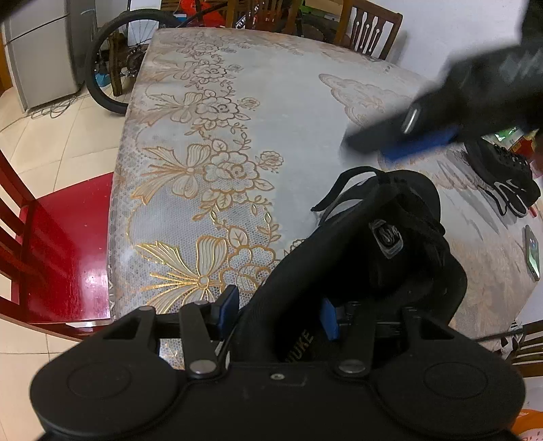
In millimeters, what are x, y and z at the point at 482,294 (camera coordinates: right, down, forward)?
(298, 89, 271)

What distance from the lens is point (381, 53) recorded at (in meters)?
1.126

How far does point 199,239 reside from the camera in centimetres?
20.8

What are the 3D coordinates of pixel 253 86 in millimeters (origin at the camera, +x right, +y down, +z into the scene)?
(-39, -227, 345)

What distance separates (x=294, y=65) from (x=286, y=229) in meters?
0.382

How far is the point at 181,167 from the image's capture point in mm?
238

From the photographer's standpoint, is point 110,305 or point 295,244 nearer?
point 110,305

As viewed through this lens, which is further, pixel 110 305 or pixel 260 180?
pixel 260 180

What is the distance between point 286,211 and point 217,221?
0.068 meters

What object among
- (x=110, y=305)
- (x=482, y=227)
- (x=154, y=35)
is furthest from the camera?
(x=154, y=35)

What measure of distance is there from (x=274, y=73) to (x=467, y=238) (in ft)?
1.404

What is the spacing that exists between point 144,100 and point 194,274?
0.837 ft

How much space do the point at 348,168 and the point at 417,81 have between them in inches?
27.60

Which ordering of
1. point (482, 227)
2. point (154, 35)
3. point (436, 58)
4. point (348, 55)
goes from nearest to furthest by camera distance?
point (482, 227), point (154, 35), point (348, 55), point (436, 58)

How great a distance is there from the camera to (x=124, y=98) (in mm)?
1251

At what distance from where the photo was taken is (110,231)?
18.8 cm

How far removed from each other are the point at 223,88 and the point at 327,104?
0.553ft

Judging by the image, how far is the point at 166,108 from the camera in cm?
27.6

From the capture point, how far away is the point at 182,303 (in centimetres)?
18.0

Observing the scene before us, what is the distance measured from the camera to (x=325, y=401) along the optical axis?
1.91 inches

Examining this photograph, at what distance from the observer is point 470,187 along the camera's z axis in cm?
40.0

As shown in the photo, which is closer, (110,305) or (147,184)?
(110,305)

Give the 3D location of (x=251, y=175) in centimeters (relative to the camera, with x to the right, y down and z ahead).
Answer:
(-2.7, -6.0, 25.6)
